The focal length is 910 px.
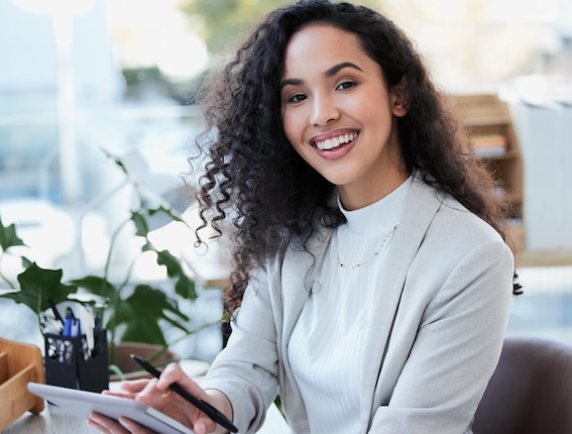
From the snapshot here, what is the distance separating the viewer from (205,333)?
3.27m

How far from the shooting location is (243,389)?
1441 mm

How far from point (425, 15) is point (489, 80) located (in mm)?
328

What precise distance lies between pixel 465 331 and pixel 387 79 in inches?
17.1

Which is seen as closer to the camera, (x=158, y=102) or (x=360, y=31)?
(x=360, y=31)

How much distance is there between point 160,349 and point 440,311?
789 millimetres

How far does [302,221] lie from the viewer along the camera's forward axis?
1.56 m

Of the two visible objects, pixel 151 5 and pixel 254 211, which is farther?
pixel 151 5

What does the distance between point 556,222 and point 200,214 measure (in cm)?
142

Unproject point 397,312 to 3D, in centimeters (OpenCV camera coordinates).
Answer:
(16, 14, 131)

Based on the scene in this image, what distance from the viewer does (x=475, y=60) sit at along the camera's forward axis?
316cm

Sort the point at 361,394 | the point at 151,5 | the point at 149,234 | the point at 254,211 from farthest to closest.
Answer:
the point at 151,5 → the point at 149,234 → the point at 254,211 → the point at 361,394

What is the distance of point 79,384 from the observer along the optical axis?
5.10ft

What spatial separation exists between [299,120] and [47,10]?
5.82ft

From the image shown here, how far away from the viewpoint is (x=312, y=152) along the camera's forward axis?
4.72 ft

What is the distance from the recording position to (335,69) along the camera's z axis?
1385 mm

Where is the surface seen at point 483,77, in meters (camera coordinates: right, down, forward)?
(0.69, -0.49, 3.17)

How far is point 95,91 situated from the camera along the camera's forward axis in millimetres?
3003

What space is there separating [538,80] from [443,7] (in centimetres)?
45

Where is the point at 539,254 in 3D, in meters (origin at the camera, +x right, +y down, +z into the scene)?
(0.74, 0.11, 2.66)

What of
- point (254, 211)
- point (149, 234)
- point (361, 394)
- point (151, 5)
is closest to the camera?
point (361, 394)

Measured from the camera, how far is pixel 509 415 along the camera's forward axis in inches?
56.1

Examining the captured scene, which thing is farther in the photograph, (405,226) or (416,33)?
(416,33)
